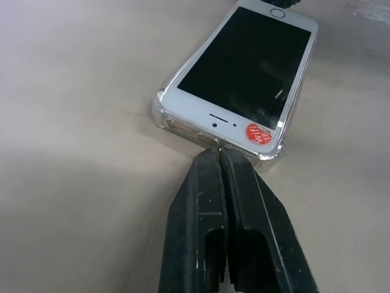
the red round sticker located at (257, 133) range from camera (centimetres): 10.9
the red round sticker located at (257, 133) longest visible dimension (centimetres): 1.2
